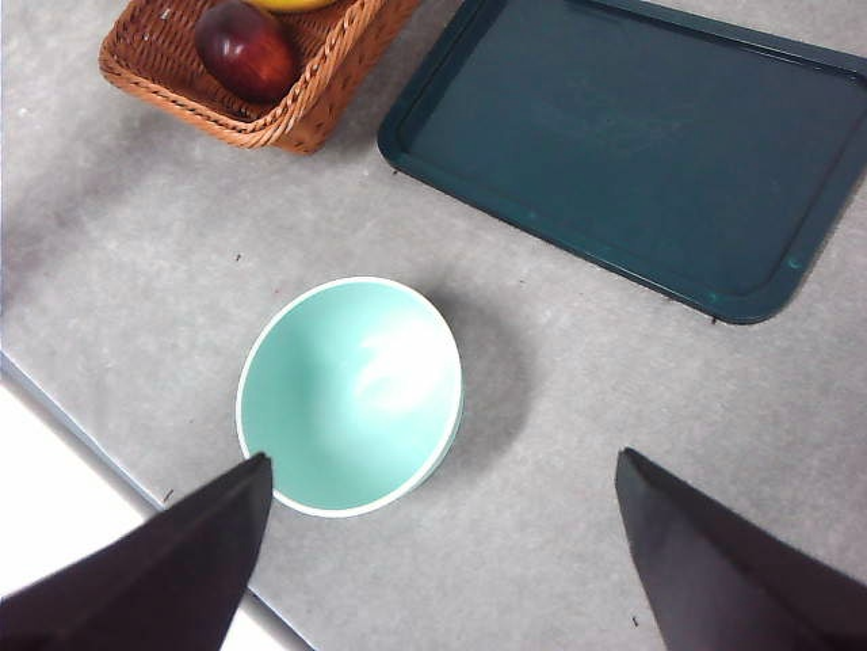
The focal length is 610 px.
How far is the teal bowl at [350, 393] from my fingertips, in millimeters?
About 246 mm straight-line.
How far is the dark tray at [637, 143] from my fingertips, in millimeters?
About 291 mm straight-line.
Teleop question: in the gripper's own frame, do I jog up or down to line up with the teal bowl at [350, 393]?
In the gripper's own frame, the vertical direction toward the teal bowl at [350, 393] is down.
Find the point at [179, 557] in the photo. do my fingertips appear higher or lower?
In the photo, the fingertips appear higher than the point at [179, 557].
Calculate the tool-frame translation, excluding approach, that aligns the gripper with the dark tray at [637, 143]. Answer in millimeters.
You'd move 112 mm to the right and 41 mm up.
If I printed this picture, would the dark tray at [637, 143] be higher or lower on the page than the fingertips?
In the picture, the dark tray at [637, 143] appears higher than the fingertips.
